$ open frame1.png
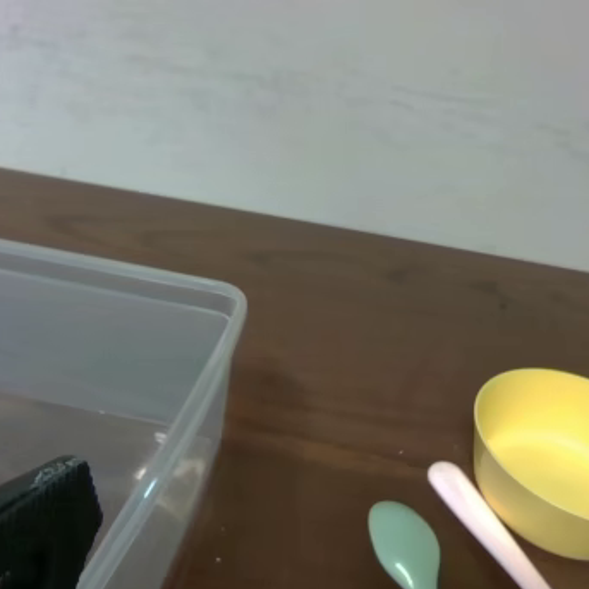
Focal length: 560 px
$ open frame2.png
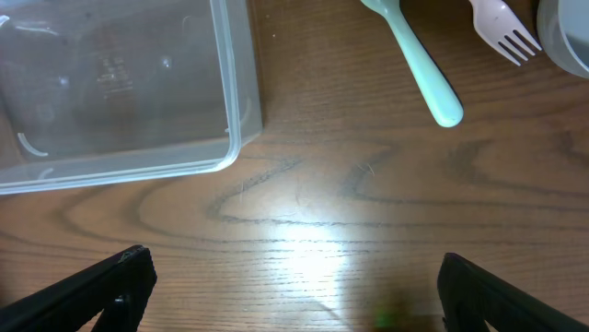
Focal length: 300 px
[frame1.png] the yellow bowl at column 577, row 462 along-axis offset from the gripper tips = 8 inches
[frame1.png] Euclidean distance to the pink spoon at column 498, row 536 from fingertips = 9 inches
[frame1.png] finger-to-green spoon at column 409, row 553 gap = 8 inches
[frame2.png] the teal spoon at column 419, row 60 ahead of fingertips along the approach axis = 7 inches
